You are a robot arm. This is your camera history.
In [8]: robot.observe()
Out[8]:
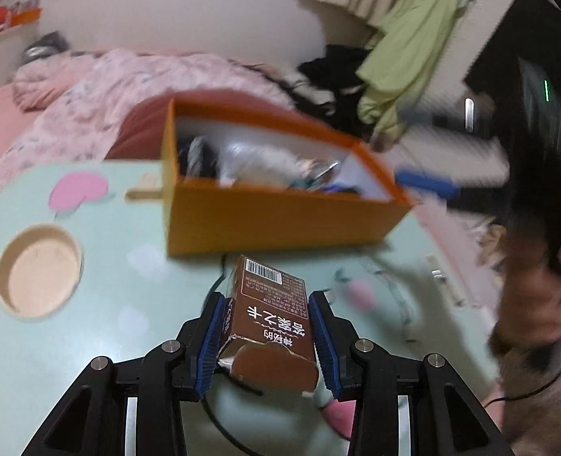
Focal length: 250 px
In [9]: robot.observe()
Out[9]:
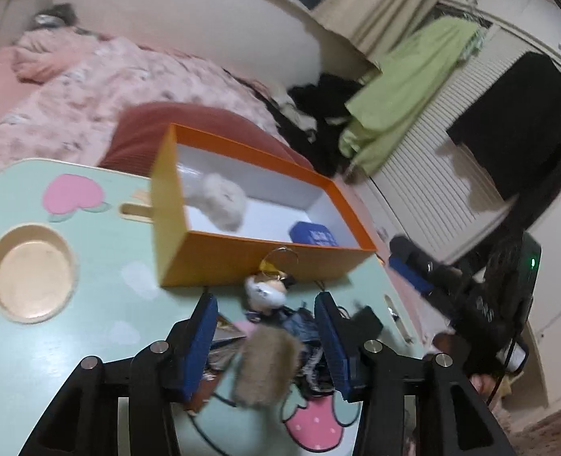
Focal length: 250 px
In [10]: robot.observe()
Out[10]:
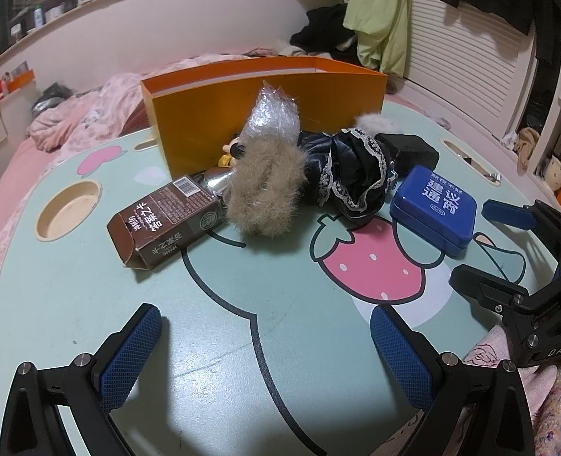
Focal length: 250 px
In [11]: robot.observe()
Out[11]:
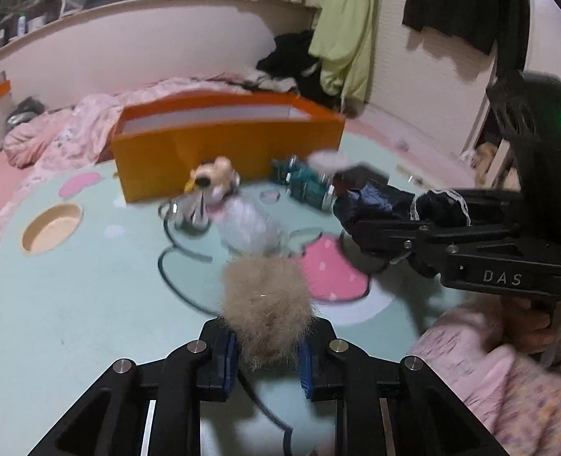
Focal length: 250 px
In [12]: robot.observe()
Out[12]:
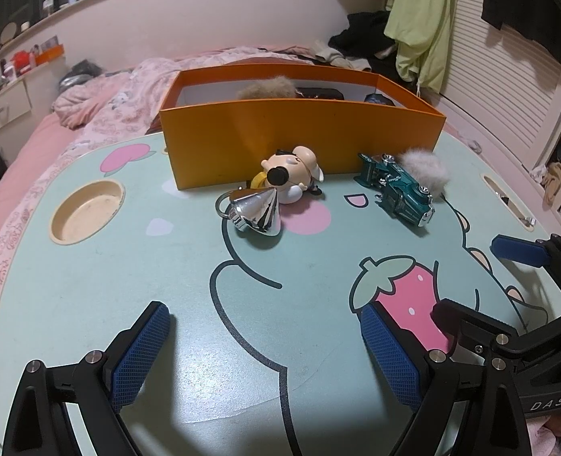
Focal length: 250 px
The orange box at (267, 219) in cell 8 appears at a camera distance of 17.0 cm.
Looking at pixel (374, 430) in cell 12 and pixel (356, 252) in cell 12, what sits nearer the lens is pixel (374, 430) in cell 12.
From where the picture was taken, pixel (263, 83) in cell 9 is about 121.3 cm away.
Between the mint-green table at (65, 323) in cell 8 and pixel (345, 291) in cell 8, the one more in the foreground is the mint-green table at (65, 323) in cell 8.
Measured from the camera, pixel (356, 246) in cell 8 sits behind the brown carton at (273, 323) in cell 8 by 17.0 cm.
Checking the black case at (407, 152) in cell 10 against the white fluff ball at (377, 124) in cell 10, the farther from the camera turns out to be the white fluff ball.
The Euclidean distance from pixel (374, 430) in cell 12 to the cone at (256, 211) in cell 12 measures 12.5 cm.
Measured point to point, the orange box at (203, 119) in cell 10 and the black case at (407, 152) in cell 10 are 16.1 cm apart.
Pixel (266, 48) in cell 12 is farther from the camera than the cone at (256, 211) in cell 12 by 93.2 cm.
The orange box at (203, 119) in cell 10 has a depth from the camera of 15.9 cm.
